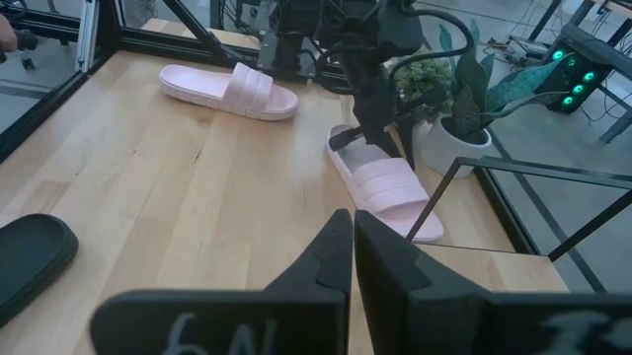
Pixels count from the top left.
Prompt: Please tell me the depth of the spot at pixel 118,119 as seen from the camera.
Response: 0.507 metres

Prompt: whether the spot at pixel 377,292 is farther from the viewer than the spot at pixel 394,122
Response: no

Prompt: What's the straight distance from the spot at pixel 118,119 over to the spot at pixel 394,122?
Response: 0.428 metres

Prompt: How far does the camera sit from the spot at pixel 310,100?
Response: 0.657 metres

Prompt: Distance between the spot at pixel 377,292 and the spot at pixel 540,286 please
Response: 0.398 metres

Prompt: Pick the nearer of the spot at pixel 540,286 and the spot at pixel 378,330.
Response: the spot at pixel 378,330

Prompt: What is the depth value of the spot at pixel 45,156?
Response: 0.429 metres

